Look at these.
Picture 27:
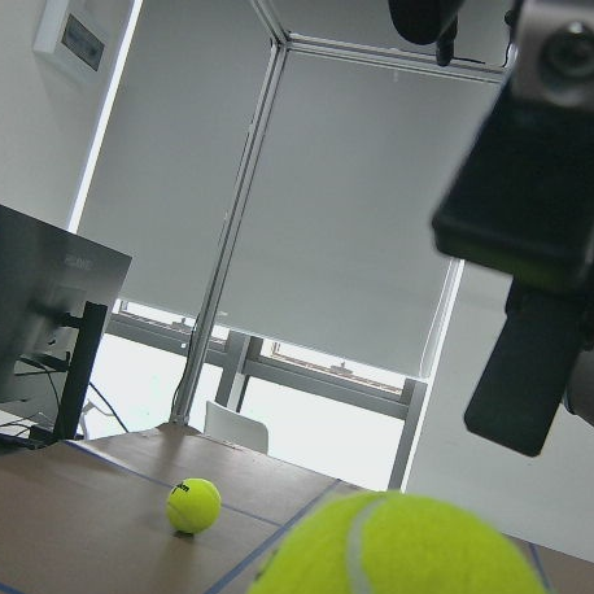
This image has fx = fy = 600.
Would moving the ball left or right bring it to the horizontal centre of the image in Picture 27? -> Right
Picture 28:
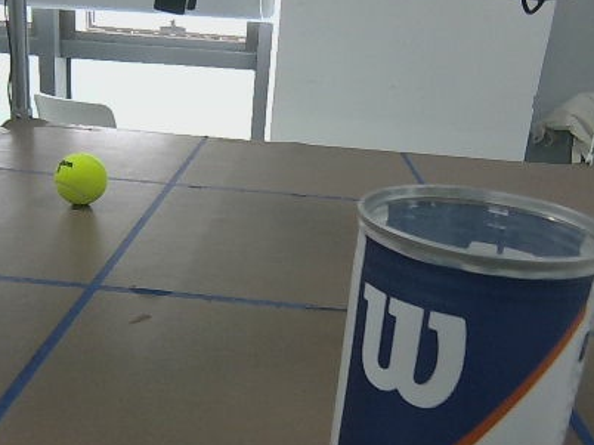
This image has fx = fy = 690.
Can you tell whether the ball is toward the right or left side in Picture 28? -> Left
